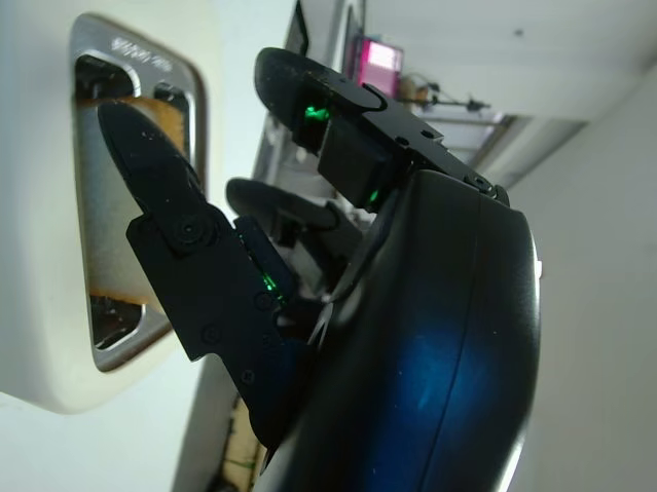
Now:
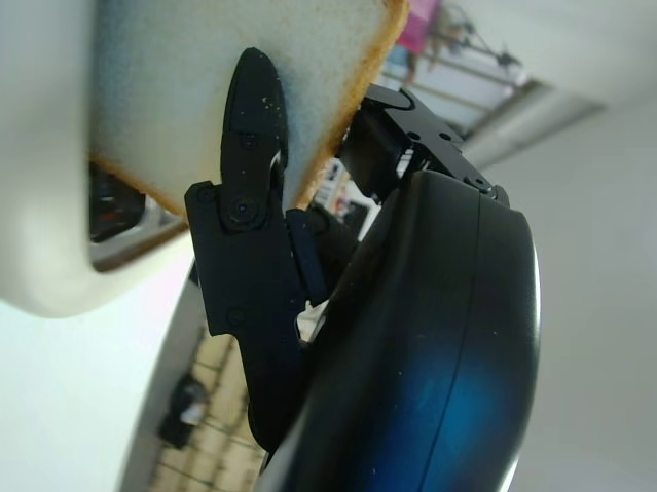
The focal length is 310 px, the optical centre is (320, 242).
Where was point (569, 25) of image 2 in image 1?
[525, 62]
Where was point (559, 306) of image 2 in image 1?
[613, 325]
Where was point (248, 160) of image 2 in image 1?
moved
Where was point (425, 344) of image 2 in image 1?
on the gripper
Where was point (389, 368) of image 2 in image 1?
on the gripper
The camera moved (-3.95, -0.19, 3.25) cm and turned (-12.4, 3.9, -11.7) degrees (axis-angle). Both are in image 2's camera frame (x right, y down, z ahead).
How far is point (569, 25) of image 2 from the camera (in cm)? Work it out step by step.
Match in image 1: (525, 62)
Lens distortion: too large to triangulate
Depth ≈ 243.4 cm
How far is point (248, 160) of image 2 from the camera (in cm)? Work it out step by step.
Match in image 1: it moved, so can't triangulate
Depth ≈ 8.0 cm
